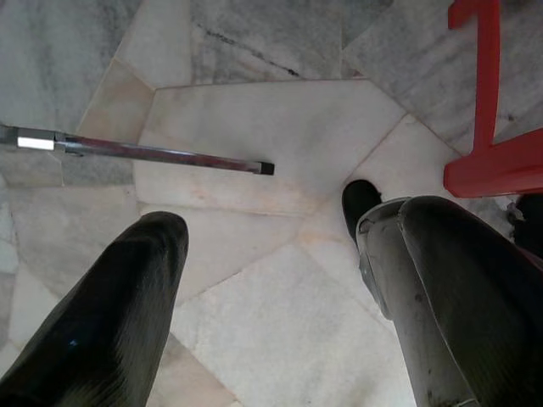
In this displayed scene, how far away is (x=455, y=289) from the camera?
0.076m

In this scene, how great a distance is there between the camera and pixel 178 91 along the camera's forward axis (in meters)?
0.672

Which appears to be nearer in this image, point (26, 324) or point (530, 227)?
point (530, 227)

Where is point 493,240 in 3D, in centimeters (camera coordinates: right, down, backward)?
(4.6, 0.8, -7.2)

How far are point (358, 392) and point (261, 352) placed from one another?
19.8 centimetres

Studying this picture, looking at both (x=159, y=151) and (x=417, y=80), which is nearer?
(x=159, y=151)

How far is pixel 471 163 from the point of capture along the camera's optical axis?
1.718 feet

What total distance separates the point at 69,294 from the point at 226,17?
68.8 centimetres

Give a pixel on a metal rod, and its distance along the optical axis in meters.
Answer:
[144,153], 0.457 meters

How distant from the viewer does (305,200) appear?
0.649m

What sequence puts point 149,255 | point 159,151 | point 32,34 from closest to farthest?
point 149,255
point 159,151
point 32,34

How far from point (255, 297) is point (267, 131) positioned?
1.054 ft

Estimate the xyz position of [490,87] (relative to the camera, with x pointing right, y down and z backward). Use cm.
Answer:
(29.9, -16.0, -47.7)

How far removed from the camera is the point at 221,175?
2.199 ft

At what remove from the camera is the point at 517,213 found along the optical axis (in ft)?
1.966

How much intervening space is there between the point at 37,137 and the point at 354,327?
1.896 feet

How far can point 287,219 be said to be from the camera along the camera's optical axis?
0.657 meters

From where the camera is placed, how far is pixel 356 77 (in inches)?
24.33
